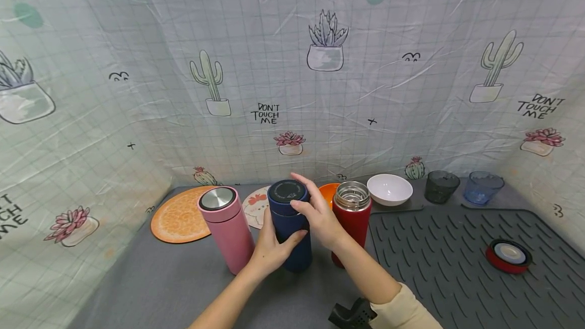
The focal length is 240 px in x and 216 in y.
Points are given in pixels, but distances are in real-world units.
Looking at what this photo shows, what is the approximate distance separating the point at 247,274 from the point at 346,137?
425mm

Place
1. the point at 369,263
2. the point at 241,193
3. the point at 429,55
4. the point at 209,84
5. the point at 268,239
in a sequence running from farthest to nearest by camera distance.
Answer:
the point at 241,193 > the point at 209,84 > the point at 429,55 > the point at 268,239 > the point at 369,263

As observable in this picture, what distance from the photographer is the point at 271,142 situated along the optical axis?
647 millimetres

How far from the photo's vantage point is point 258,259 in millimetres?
385

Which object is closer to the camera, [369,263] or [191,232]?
[369,263]

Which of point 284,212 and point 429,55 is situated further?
point 429,55

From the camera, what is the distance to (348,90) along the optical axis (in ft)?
1.784

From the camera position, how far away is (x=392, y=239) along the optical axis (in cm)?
52.5

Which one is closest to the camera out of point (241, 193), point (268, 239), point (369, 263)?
point (369, 263)

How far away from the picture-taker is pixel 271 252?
38.5 centimetres

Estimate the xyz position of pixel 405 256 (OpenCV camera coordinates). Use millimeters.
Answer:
(237, 214, 485)

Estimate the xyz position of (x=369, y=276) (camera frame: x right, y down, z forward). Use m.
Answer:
(0.108, 0.175, 0.328)

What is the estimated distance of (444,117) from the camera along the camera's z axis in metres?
0.576

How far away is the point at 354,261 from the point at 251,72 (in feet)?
1.523

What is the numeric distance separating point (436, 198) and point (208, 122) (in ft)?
2.084

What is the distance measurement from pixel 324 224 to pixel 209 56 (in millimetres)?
450

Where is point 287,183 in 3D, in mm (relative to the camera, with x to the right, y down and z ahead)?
(-9, 34, 391)

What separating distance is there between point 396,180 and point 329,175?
0.192 metres

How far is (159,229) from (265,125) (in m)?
0.398

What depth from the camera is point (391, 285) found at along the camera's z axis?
1.074ft

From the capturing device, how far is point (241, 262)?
0.467 m

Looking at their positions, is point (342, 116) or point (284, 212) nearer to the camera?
point (284, 212)

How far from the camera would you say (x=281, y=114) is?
0.595 meters
